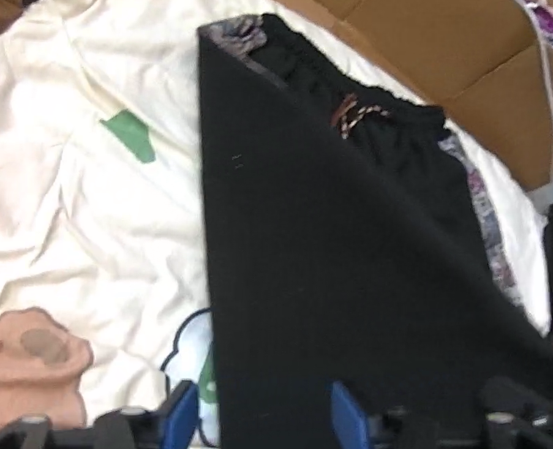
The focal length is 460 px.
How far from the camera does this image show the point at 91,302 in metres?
0.285

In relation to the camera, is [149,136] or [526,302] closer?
[149,136]

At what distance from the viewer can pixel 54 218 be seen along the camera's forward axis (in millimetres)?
290

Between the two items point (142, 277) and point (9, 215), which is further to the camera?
point (142, 277)

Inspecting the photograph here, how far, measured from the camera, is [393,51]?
64.7 centimetres

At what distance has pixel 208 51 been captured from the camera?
394 millimetres

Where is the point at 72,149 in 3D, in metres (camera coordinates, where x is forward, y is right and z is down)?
(0.315, -0.153, -0.060)

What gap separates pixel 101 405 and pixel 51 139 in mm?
198

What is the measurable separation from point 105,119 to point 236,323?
0.192 metres

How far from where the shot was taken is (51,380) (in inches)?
9.73

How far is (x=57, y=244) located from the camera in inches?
11.23

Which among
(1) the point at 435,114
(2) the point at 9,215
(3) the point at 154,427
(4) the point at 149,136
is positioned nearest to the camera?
(3) the point at 154,427

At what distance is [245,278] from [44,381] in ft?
0.517

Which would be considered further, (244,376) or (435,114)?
(435,114)

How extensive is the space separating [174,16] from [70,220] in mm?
249

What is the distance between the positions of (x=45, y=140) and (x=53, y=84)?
0.055 m

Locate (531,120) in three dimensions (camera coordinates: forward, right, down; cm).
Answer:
(62.3, 40.2, -17.6)

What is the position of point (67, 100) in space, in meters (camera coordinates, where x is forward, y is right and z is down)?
(0.327, -0.166, -0.104)

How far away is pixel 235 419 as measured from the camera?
0.944 ft

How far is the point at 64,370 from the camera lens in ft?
0.834

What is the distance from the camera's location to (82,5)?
0.360 m

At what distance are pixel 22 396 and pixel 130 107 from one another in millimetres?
241

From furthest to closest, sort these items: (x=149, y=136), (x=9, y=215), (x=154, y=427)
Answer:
(x=149, y=136), (x=9, y=215), (x=154, y=427)
